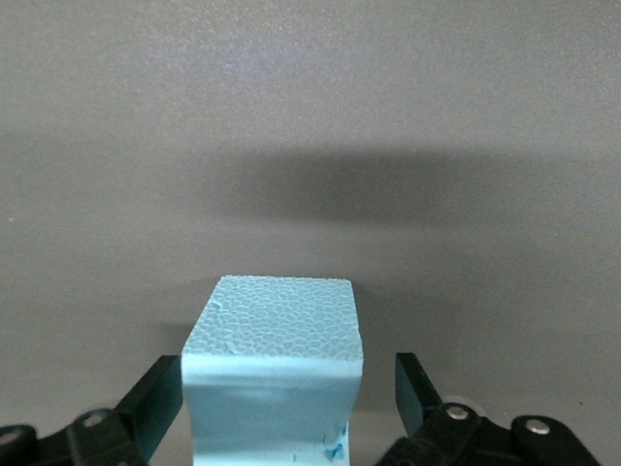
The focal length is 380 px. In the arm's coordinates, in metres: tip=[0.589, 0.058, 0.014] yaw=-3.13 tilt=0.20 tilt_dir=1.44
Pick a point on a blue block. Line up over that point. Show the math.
Blue block: pixel (273, 353)
Going straight down, the gripper lands at: (289, 379)
Gap right in the image ≈ -0.001 m
Gap up in the image ≈ 0.042 m
Image right, in the arm's axes = (cos(yaw), sin(yaw)) = (cos(-3.13), sin(-3.13)) = (-1.000, -0.012)
Image up, in the arm's axes = (-sin(yaw), cos(yaw)) = (0.012, -1.000)
Move = gap right · image right + gap up · image up = -0.001 · (-1.000, -0.012) + 0.042 · (0.012, -1.000) = (0.002, -0.042) m
Target = tip + move = (0.589, 0.058) + (0.002, -0.042) = (0.591, 0.016) m
Length of the move = √(0.002² + (-0.042)²) = 0.042 m
Lined up before moving (within 0.02 m)? 0.042 ≥ 0.02, so no
